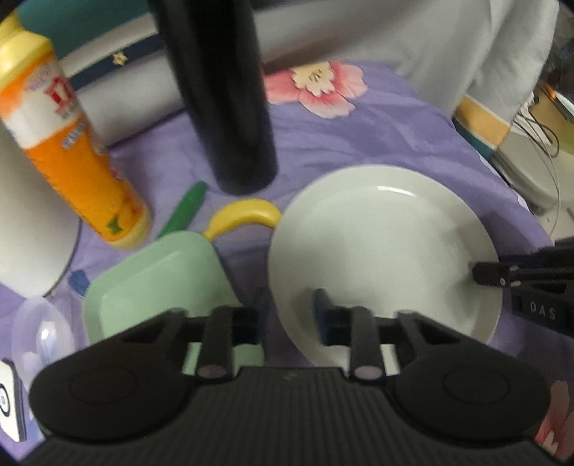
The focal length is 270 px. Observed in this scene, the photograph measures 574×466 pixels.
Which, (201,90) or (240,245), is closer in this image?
(201,90)

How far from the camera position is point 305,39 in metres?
0.269

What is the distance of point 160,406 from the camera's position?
0.143 ft

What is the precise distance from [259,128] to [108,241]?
0.169 m

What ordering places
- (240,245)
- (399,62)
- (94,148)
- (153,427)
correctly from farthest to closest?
1. (399,62)
2. (240,245)
3. (94,148)
4. (153,427)

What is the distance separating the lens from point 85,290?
0.663ft

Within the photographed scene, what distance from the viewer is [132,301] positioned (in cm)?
19.4

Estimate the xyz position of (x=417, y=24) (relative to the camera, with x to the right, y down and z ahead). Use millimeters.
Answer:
(207, -335, 297)

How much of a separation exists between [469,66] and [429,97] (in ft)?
0.341

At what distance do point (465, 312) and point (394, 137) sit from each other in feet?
0.674

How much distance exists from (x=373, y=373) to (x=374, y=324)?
0.029 m

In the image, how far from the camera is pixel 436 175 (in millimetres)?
243

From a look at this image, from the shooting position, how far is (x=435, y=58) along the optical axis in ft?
1.121

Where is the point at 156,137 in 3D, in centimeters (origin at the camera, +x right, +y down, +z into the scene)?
(-16.9, -11.9, 29.5)

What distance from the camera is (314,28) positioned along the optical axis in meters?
0.250

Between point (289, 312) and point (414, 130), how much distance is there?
0.263 meters

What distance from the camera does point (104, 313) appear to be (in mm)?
189

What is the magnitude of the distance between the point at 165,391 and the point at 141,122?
31.5cm

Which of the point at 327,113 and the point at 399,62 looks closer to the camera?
the point at 327,113

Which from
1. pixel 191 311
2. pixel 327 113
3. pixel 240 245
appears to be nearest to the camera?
pixel 191 311

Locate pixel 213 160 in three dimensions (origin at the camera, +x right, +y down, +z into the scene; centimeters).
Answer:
(-6.5, -6.0, 21.9)

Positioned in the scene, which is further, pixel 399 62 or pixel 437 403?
pixel 399 62

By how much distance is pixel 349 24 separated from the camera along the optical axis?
0.884ft
